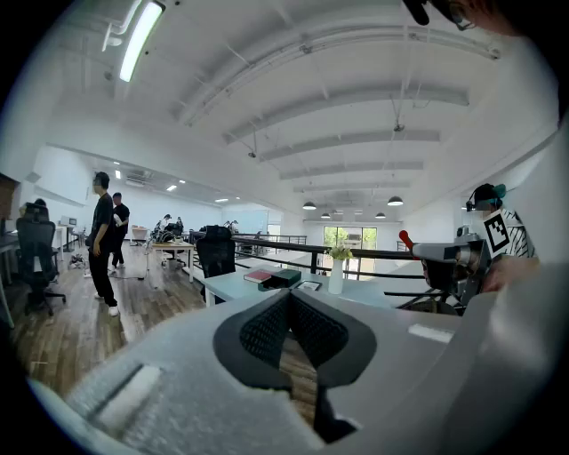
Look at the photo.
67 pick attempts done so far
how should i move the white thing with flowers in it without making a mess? keep it upright and move slowly
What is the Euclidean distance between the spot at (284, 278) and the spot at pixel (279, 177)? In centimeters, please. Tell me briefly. Around 544 cm, point to point.
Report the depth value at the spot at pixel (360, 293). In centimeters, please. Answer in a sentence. The camera is 80 cm from the spot at pixel (360, 293).
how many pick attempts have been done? 67 pick attempts
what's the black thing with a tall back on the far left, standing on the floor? an office chair
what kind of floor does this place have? wood-look planks
